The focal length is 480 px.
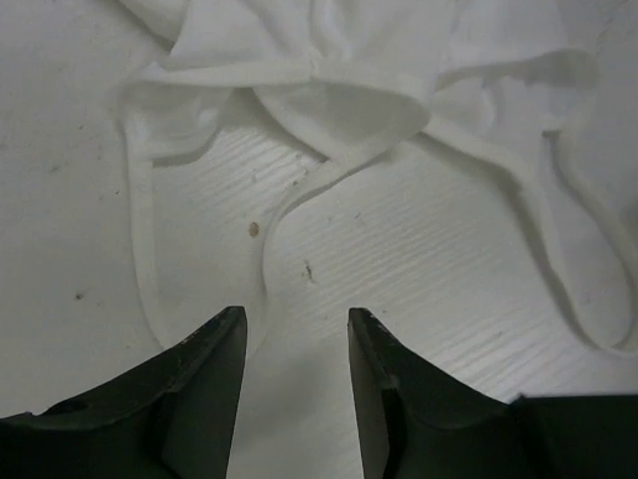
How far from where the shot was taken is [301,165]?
7.69 inches

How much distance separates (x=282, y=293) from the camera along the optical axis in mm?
190

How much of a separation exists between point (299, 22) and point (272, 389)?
0.147 metres

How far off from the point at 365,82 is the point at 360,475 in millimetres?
157

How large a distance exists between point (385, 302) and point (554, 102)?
11.6cm

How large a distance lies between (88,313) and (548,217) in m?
0.192

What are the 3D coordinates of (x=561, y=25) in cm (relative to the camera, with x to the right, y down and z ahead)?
(10.7, -9.4, 21.8)

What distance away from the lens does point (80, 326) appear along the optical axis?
6.99 inches

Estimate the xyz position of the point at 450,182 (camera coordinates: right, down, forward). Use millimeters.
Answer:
(55, -24, 204)

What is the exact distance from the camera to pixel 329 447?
0.187 m

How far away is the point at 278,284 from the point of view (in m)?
0.190

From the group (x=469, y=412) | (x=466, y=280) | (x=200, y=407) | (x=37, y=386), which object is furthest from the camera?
(x=466, y=280)

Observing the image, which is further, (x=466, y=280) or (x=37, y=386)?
(x=466, y=280)

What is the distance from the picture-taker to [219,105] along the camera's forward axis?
19.2cm

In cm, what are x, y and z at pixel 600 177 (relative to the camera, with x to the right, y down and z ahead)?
(12.4, -2.7, 21.5)

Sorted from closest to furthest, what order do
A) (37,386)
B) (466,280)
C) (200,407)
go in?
(200,407)
(37,386)
(466,280)

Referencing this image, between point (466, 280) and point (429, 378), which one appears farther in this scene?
point (466, 280)

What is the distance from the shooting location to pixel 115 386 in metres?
0.084

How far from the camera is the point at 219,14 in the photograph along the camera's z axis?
19.5 cm

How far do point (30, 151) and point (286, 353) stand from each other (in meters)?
0.124

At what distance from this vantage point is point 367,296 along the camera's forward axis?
0.639 feet

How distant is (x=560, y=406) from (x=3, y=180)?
0.660 feet

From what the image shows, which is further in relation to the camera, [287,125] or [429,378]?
[287,125]
